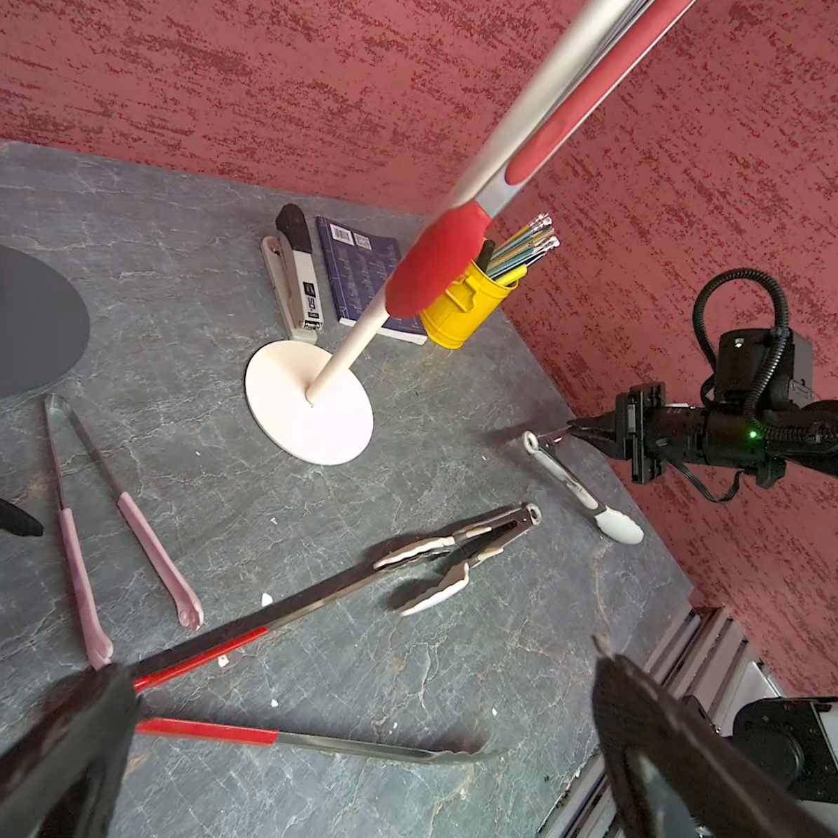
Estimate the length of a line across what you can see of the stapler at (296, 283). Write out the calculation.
True size ≈ 14.5 cm
Edge pixels: (278, 215), (312, 343)
Apparent size = √((312 − 278)² + (343 − 215)²) = 132 px
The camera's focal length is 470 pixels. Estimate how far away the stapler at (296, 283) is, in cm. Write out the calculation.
Depth = focal length × true size / apparent size = 470 × 14.5 / 132 = 51.6 cm
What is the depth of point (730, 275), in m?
0.477
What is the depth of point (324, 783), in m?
0.306
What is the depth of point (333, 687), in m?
0.340
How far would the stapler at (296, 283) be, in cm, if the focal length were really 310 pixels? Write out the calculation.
Depth = focal length × true size / apparent size = 310 × 14.5 / 132 = 34.1 cm
